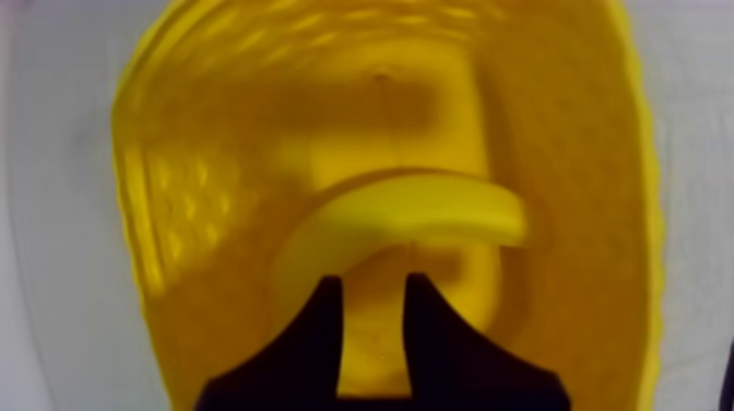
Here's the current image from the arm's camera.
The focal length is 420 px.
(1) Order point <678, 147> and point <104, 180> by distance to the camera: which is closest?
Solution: point <678, 147>
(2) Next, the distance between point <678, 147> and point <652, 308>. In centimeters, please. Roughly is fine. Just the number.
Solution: 10
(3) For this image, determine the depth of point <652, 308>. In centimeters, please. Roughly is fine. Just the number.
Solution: 22
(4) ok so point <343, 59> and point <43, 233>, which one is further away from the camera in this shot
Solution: point <43, 233>
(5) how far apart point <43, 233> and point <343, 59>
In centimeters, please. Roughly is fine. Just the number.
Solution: 30
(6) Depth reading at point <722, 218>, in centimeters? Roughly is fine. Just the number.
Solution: 20
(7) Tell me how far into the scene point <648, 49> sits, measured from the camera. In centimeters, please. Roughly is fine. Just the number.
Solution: 21
